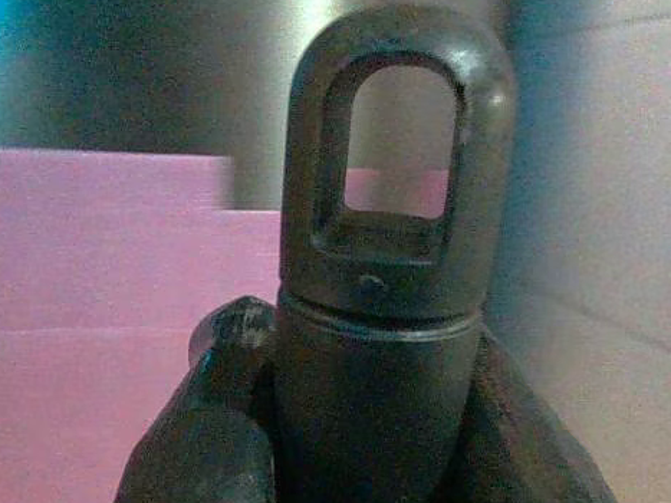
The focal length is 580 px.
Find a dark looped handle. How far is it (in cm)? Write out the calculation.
Location: (349, 260)
Endpoints: (286, 152), (505, 170)
Size in the image = √((505 − 286)² + (170 − 152)²) = 220 px
Actual size ≈ 2.3 cm
Depth = focal length × actual size / size in the image = 580 × 2.3 / 220 = 6.1 cm
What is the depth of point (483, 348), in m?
0.072
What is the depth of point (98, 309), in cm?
34.7
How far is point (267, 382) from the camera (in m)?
0.070
